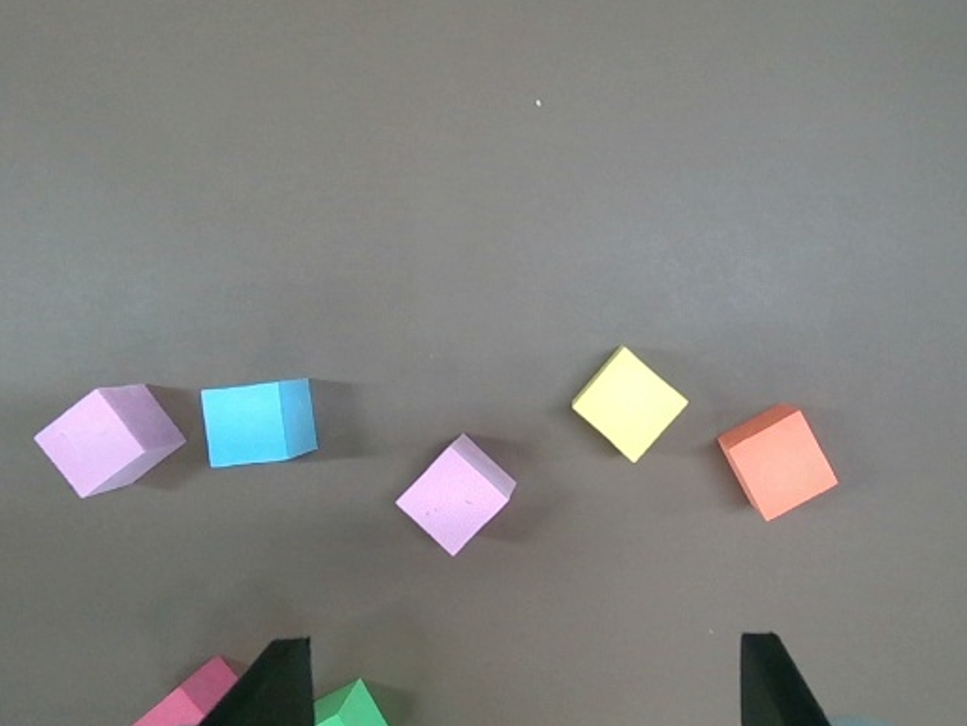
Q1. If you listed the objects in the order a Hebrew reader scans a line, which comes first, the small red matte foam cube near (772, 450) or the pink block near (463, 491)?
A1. The small red matte foam cube.

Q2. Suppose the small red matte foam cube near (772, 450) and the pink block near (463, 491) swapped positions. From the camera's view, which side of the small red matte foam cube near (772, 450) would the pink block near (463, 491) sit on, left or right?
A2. Right.

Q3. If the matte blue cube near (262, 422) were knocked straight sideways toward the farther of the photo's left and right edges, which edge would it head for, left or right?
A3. Right.

